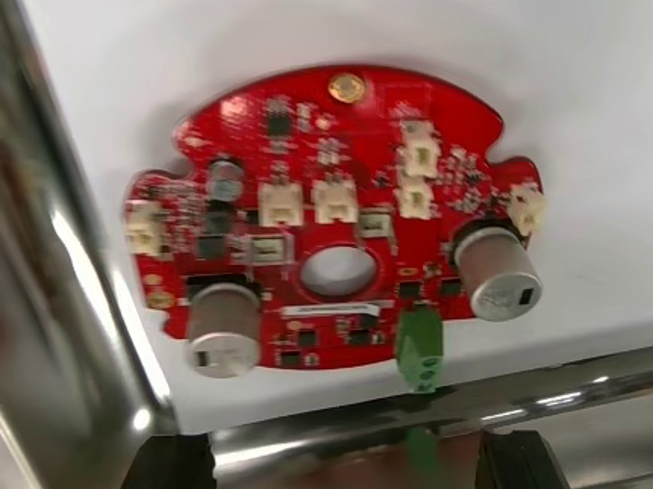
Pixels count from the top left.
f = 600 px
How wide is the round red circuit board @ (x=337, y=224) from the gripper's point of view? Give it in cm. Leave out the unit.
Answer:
9.1
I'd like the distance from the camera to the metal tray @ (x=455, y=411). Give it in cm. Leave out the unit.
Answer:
17.0
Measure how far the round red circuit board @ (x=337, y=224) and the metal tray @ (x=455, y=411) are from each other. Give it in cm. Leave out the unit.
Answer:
7.6
